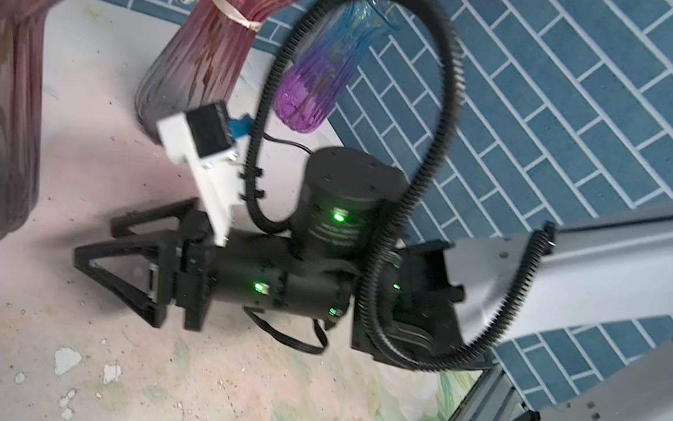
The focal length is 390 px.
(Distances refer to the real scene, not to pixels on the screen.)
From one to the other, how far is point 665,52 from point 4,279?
836mm

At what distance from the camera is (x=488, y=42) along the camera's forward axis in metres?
0.765

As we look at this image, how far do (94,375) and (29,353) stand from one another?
50mm

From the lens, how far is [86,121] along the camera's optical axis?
396 millimetres

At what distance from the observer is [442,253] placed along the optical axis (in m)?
0.296

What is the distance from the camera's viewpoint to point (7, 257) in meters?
0.268

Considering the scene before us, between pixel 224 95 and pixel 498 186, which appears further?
pixel 498 186

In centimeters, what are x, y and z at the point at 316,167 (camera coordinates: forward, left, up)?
(24.2, 1.5, 2.3)

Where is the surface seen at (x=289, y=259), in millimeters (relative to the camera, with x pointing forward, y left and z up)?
(266, 35, -33)

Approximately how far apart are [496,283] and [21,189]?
0.344 meters

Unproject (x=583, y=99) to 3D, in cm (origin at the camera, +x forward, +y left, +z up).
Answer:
(70.1, -36.9, 15.4)

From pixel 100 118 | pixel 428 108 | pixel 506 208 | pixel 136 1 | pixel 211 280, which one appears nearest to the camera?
pixel 211 280

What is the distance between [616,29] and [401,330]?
2.067 feet

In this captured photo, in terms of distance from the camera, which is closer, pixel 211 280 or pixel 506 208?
pixel 211 280

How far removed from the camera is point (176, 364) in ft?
1.054

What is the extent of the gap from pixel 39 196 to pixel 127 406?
193mm

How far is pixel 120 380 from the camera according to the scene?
279 millimetres

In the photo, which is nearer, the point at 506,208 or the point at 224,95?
the point at 224,95

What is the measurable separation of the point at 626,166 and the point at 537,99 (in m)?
0.158

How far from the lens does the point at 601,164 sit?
2.272 ft

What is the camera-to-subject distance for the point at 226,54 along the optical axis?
1.356 ft

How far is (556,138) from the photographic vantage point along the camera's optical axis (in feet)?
2.368

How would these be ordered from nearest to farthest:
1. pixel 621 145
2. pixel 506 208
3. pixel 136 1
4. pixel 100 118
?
1. pixel 100 118
2. pixel 136 1
3. pixel 621 145
4. pixel 506 208
